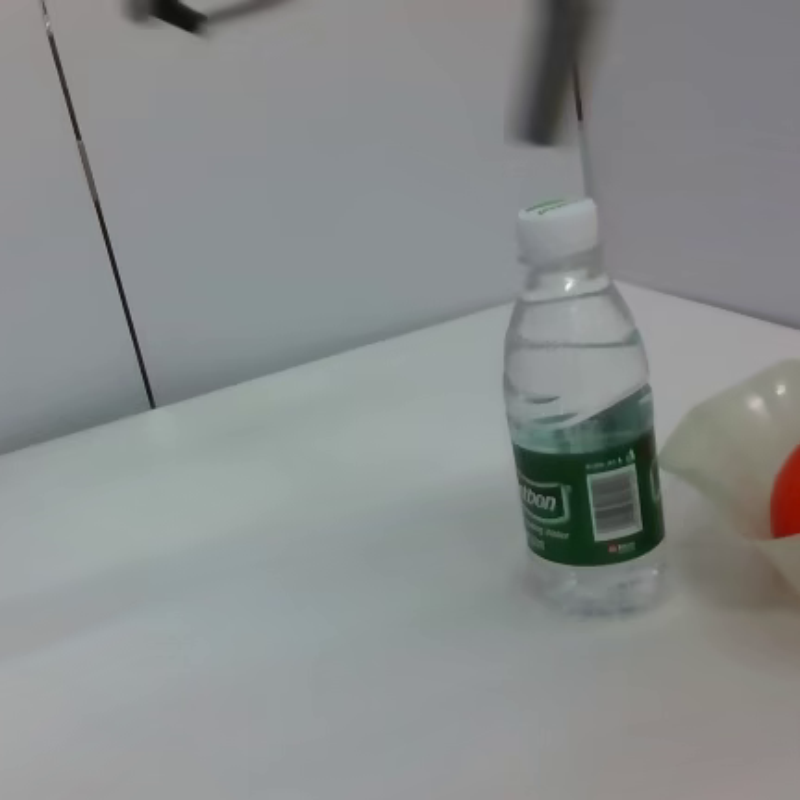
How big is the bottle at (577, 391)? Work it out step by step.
Physical span ≈ 17.7 cm
Edges: (552, 203), (608, 614)
Span in the image = √((608 − 552)² + (614 − 203)²) = 415 px
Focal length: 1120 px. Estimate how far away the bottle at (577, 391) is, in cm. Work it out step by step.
Distance from the camera = focal length × physical span ÷ span in the image = 1120 × 17.7 ÷ 415 = 47.8 cm
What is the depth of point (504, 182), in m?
0.935
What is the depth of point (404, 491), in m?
0.658
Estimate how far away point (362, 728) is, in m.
0.454
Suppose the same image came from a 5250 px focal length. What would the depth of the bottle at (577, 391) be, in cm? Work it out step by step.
Distance from the camera = focal length × physical span ÷ span in the image = 5250 × 17.7 ÷ 415 = 223.9 cm
